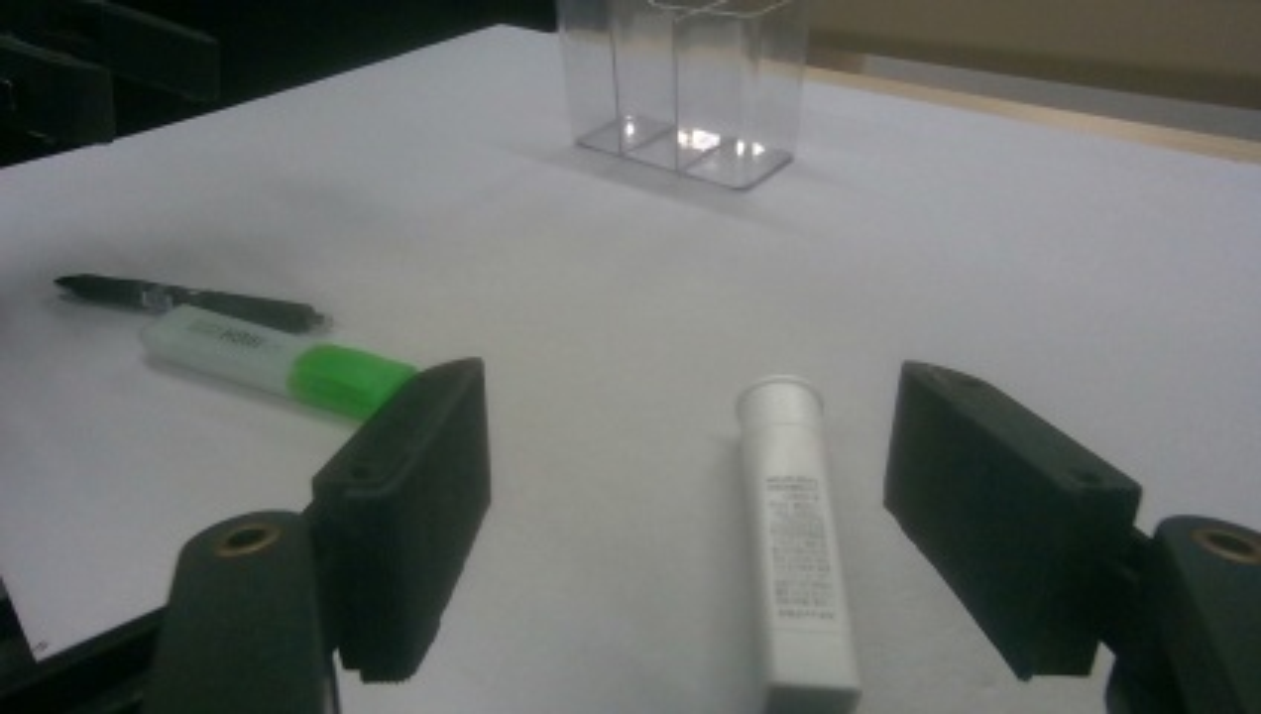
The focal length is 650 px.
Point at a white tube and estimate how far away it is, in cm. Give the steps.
Pixel: (801, 534)
Edges: (756, 551), (836, 543)
Apparent span = sqrt((836 - 756)^2 + (551 - 543)^2) = 80 px
Physical span: about 1.9 cm
Depth = focal length * physical span / apparent span = 650 * 1.9 / 80 = 15.4 cm
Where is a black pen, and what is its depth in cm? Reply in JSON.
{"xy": [185, 301], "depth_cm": 27.6}
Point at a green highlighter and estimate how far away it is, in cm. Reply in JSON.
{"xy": [281, 361], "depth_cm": 23.3}
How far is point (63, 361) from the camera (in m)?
0.26
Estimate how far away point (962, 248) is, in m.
0.29
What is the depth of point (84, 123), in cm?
19.0
